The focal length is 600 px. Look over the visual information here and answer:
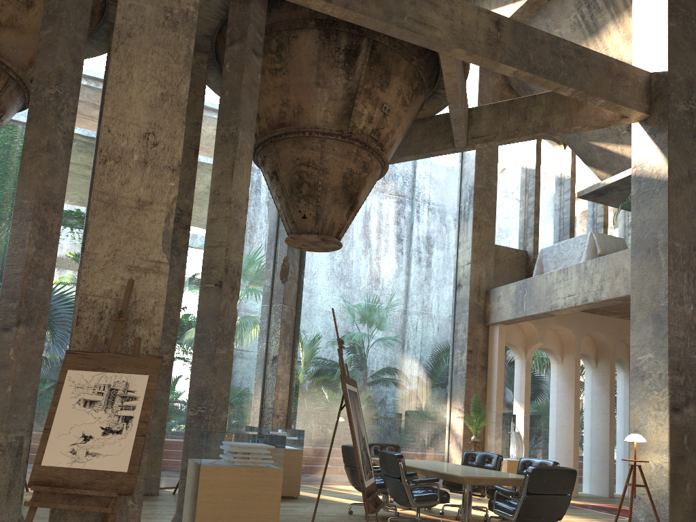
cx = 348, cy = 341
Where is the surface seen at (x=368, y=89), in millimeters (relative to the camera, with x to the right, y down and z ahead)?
(268, -3267, 7732)

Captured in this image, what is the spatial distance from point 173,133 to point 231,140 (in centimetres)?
180

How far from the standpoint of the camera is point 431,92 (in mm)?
9296

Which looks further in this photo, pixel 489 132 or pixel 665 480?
pixel 489 132

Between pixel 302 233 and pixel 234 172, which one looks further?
pixel 302 233

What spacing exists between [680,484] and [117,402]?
6.81 meters

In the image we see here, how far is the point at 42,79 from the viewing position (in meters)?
5.96

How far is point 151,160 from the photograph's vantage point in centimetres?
478

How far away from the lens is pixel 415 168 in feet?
184

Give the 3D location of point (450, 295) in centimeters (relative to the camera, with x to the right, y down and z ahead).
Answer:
(981, -445, 5728)

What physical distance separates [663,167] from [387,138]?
373 centimetres

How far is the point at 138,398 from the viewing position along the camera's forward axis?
4021 mm

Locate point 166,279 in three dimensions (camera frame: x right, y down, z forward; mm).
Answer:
(-1442, -492, 4738)

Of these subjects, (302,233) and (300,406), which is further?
(300,406)

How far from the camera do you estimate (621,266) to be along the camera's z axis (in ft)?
29.5

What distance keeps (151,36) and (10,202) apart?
39.6 m

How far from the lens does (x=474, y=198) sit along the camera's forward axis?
12.3 metres

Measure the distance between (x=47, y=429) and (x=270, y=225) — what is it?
3799 centimetres

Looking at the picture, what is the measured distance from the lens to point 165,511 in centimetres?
695

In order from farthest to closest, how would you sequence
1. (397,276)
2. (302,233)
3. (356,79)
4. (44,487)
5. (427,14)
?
(397,276) > (302,233) > (356,79) > (427,14) > (44,487)

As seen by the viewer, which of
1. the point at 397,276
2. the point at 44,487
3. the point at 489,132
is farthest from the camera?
the point at 397,276

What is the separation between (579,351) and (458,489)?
5964mm

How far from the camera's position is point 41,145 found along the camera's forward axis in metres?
5.82
